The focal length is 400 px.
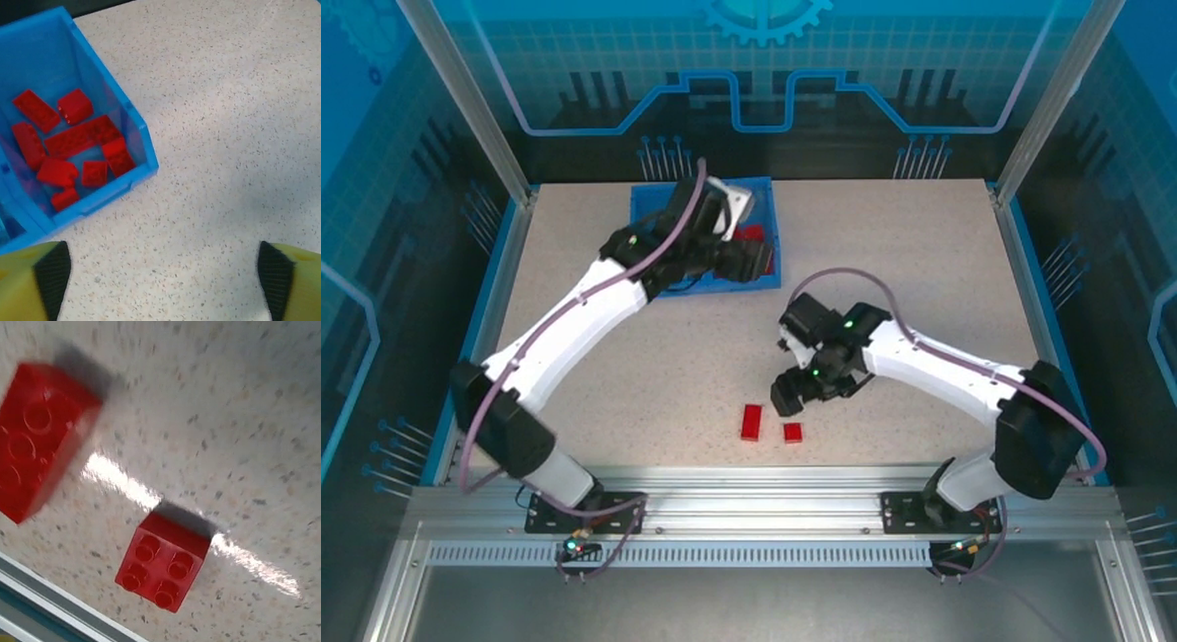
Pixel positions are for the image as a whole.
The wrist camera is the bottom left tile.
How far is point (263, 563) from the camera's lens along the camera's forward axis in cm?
17.6

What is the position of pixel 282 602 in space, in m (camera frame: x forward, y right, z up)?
(0.178, 0.056, -0.056)

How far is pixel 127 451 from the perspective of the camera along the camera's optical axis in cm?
17.9

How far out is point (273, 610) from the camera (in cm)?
18.1

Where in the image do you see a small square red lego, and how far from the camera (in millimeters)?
[162,561], 169 millimeters

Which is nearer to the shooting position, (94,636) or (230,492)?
(230,492)

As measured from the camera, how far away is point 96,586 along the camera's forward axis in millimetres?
205

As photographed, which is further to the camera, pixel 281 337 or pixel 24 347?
pixel 24 347

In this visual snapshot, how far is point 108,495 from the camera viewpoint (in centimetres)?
18.8

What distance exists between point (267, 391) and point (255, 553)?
70 mm

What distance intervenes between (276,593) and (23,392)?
0.458 feet

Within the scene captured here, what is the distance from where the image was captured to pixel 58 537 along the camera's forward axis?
0.203 m

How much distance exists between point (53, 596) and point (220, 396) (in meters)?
0.144

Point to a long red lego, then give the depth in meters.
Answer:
(33, 440), 0.167 meters

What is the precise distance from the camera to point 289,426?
0.516 feet

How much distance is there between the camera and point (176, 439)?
0.172 metres

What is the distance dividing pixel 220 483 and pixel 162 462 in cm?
2.7

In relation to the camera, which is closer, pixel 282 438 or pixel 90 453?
pixel 282 438

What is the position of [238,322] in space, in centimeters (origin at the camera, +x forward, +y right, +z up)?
(15.2, 3.0, 6.0)
